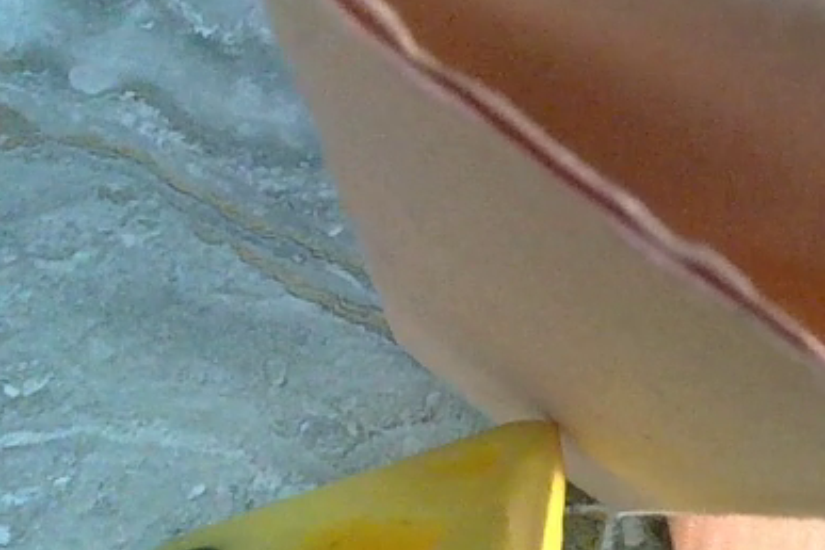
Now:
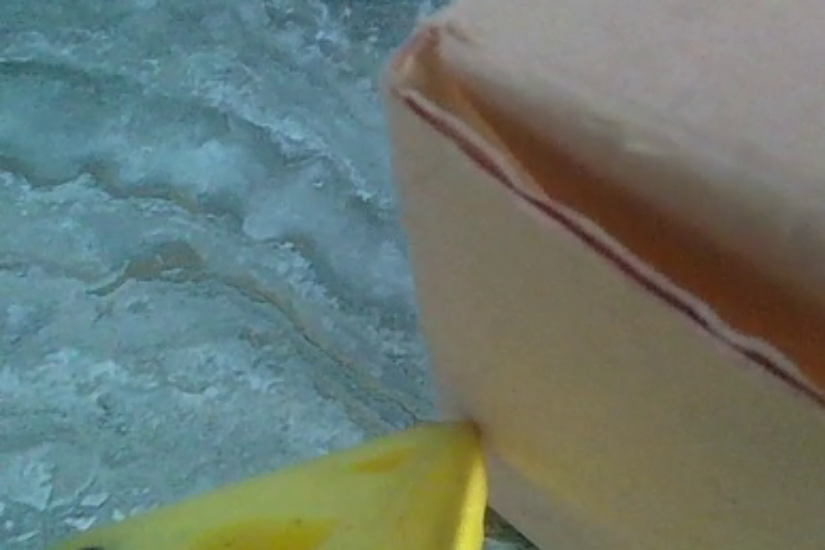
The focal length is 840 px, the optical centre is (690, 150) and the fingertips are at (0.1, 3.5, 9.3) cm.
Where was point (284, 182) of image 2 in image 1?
[106, 27]
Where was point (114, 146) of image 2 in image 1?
out of view
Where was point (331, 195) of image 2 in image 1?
[166, 35]
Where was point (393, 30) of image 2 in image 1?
out of view
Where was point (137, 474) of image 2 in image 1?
[20, 348]
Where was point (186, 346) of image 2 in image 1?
[38, 214]
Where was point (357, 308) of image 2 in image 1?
[223, 150]
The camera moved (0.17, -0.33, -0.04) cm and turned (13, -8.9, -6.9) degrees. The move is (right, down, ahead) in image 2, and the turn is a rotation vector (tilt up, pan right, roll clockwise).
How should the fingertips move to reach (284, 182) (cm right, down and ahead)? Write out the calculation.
Match in image 1: (106, 27)
Lens distortion: too large to triangulate
Estimated depth: about 14.4 cm
Right of the camera = (x - centre x) * depth / focal length = (284 - 690) * 14.4 / 840 = -7.0 cm
Down from the camera = (y - centre y) * depth / focal length = (182 - 150) * 14.4 / 840 = 0.5 cm
From the fingertips = (right, down, depth) - fingertips = (-7.0, 0.5, 14.4) - (0.1, 3.5, 9.3) = (-7.1, -3.0, 5.1) cm
If I closed now, would that point be between the fingertips? no
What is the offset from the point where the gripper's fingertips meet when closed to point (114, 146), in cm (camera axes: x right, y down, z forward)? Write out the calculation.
Match in image 1: out of view, so can't triangulate
Estimated depth: about 14.0 cm
Right of the camera = (x - centre x) * depth / focal length = (114 - 690) * 14.0 / 840 = -9.6 cm
Down from the camera = (y - centre y) * depth / focal length = (146 - 150) * 14.0 / 840 = -0.1 cm
From the fingertips = (right, down, depth) - fingertips = (-9.6, -0.1, 14.0) - (0.1, 3.5, 9.3) = (-9.7, -3.6, 4.7) cm
If I closed now, would that point be between the fingertips? no
